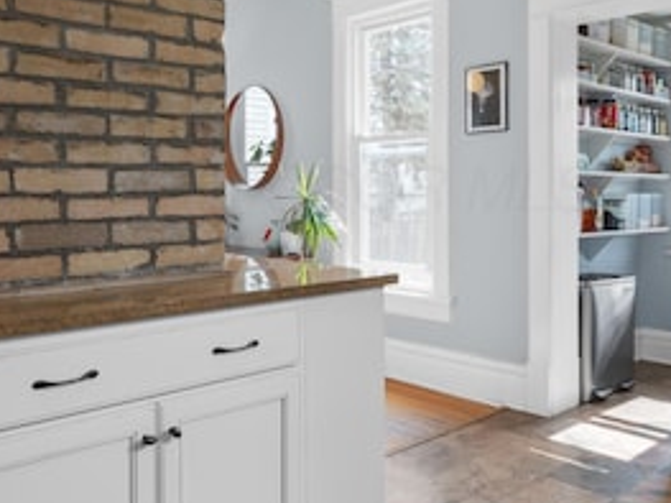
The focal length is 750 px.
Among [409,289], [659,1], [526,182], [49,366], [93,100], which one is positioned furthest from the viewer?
[409,289]

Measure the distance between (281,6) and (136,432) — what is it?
4.20 metres

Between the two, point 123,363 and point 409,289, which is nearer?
point 123,363

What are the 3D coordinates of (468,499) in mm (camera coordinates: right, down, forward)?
(516, 924, 2877)

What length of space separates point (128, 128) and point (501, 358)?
257 cm

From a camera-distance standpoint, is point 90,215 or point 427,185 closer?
point 90,215

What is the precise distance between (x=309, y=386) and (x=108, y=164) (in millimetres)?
808

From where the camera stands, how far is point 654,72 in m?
4.63

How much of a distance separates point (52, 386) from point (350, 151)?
348 cm

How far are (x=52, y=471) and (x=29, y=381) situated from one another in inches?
7.7

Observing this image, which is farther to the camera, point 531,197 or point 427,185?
point 427,185

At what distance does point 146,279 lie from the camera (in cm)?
217

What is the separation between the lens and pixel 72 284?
81.1 inches

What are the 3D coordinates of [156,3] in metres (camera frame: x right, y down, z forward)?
(-0.50, -0.71, 2.17)

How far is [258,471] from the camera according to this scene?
1982mm

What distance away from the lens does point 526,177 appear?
3.80 m

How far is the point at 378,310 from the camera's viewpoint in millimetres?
2205

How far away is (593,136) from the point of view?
4.31 m

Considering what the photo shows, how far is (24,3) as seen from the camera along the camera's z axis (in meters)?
1.93

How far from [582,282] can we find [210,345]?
2.70m

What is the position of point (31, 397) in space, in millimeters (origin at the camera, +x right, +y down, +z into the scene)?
(-593, 282, 1620)

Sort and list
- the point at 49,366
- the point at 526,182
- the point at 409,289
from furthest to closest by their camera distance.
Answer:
the point at 409,289 → the point at 526,182 → the point at 49,366

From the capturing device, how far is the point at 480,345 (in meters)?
4.14
